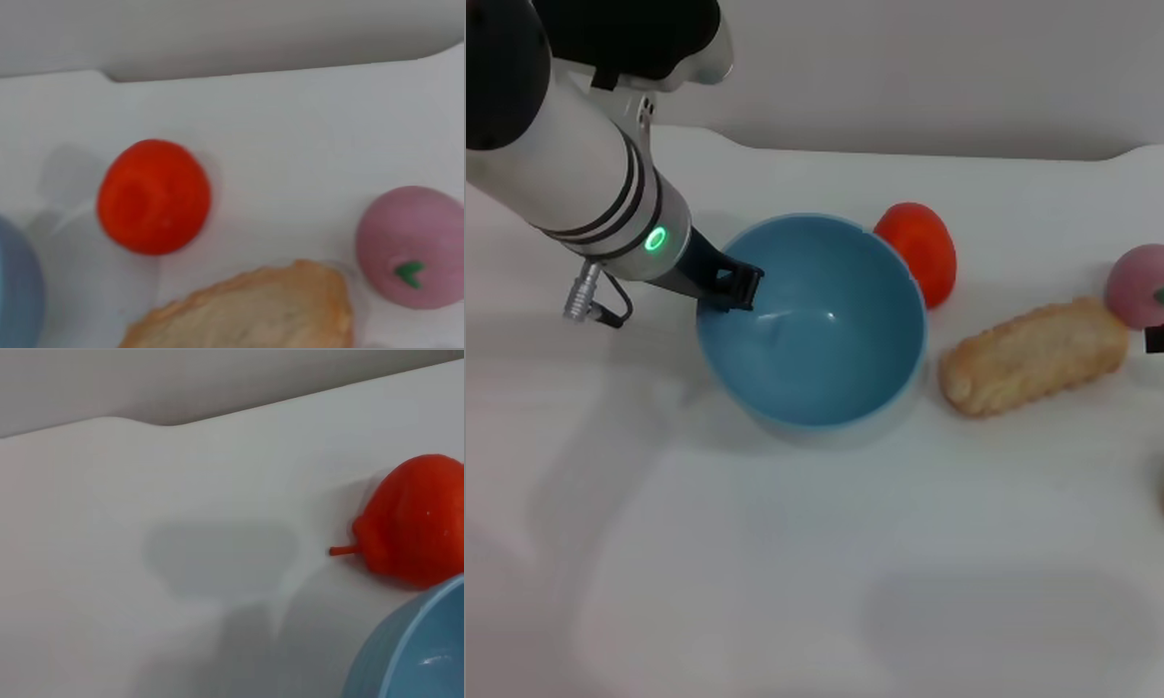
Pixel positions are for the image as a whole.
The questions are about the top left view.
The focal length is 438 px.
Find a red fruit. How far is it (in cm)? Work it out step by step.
Position in the image: (154, 196)
Opposite edges: (127, 248), (183, 147)
Size in pixels = √((183 − 127)² + (248 − 147)²) = 115 px
Physical size ≈ 8.5 cm
Distance = focal length × physical size ÷ size in pixels = 438 × 8.5 ÷ 115 = 32.4 cm
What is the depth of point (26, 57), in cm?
52.5
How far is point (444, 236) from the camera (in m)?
0.219
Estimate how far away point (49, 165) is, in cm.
45.6
